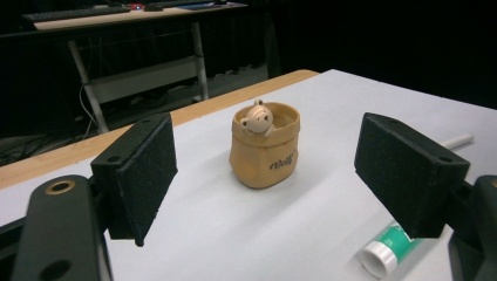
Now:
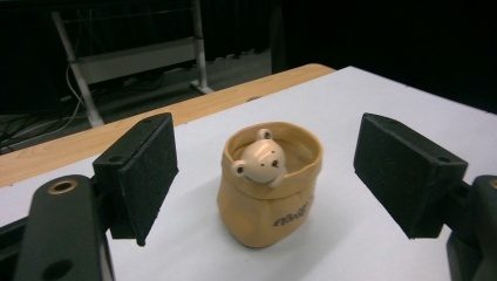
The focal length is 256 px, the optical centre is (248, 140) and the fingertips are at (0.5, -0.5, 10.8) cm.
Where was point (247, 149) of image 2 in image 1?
[248, 112]
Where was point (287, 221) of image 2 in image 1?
[279, 166]
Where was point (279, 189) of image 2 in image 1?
[271, 138]
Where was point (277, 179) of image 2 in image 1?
[268, 131]
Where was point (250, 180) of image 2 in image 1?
[251, 132]
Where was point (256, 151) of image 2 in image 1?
[254, 112]
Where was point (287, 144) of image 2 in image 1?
[277, 118]
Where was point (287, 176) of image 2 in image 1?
[275, 130]
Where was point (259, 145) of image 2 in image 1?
[256, 109]
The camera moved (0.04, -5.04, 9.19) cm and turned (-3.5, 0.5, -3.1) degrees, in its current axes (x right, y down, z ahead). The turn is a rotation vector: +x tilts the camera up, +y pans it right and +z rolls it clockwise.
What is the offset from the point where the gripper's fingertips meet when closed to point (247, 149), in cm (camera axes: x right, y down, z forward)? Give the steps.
In image 1: (248, 112)
Lens distortion: small
Corrected for the turn = (248, 112) rotated by (3.5, -0.5, 3.1) degrees = (248, 96)
Parallax in y = 96 - 149 = -53 px
Pixels from centre = 96 - 140 = -44 px
Depth = (focal length × move down - pixels from centre × move ahead) / parallax = (256 × (-5.04) - (-44) × 9.19) / (-53) = (-1290.24 - (-404.36)) / (-53) = -885.88 / (-53) = 16.7 cm
Right of the camera = (x - centre x) × depth / focal length = (247 - 248) × 16.7 / 256 = -0.1 cm
Down from the camera = (y - centre y) × depth / focal length = (149 - 140) × 16.7 / 256 = 0.6 cm
From the fingertips = (right, down, depth) - fingertips = (-0.1, 0.6, 16.7) - (0.5, -0.5, 10.8) = (-0.6, 1.1, 5.9) cm
Between the fingers? no
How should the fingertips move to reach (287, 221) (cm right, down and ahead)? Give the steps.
In image 1: (279, 166)
Lens distortion: small
Corrected for the turn = (279, 166) rotated by (3.5, -0.5, 3.1) degrees = (276, 152)
Parallax in y = 152 - 221 = -69 px
Pixels from centre = 152 - 140 = 12 px
Depth = (focal length × move down - pixels from centre × move ahead) / parallax = (256 × (-5.04) - 12 × 9.19) / (-69) = (-1290.24 - 110.28) / (-69) = -1400.52 / (-69) = 20.3 cm
Right of the camera = (x - centre x) × depth / focal length = (287 - 248) × 20.3 / 256 = 3.1 cm
Down from the camera = (y - centre y) × depth / focal length = (221 - 140) × 20.3 / 256 = 6.4 cm
From the fingertips = (right, down, depth) - fingertips = (3.1, 6.4, 20.3) - (0.5, -0.5, 10.8) = (2.6, 6.9, 9.5) cm
Between the fingers? no
